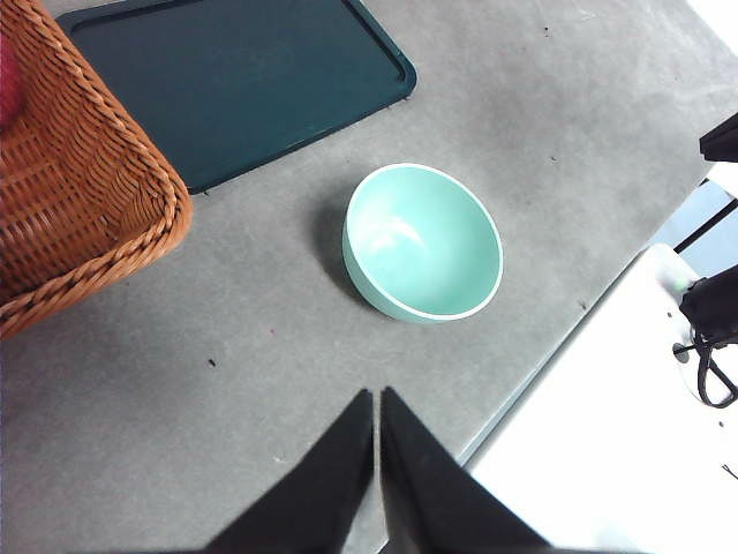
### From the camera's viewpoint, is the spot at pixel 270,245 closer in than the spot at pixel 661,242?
yes

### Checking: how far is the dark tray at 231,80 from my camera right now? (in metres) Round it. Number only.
0.41

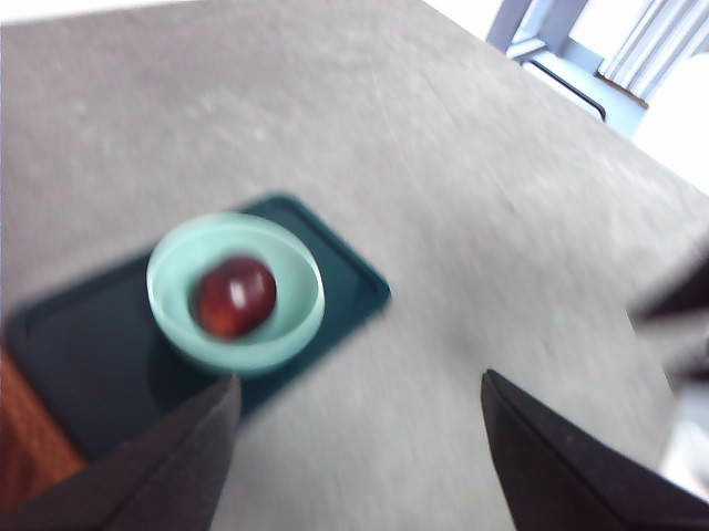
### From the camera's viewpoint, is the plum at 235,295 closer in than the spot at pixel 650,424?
yes

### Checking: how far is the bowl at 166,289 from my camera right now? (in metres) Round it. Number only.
0.37

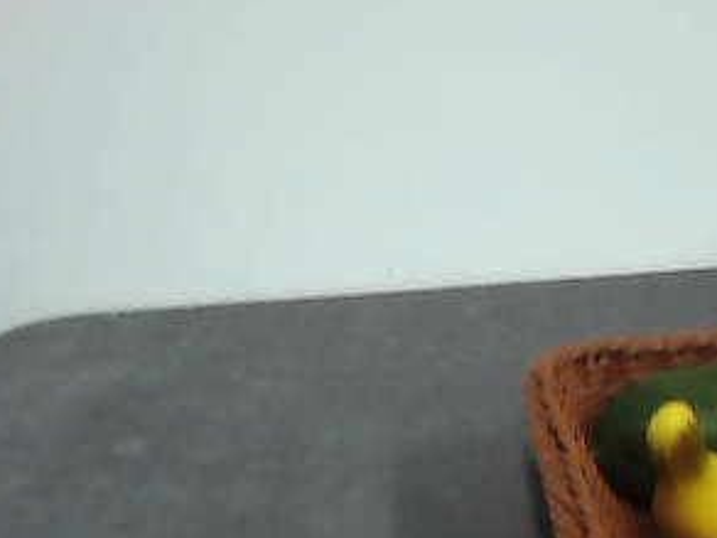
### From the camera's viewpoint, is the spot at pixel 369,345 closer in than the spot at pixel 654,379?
no

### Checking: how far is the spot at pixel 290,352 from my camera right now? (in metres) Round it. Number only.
0.67

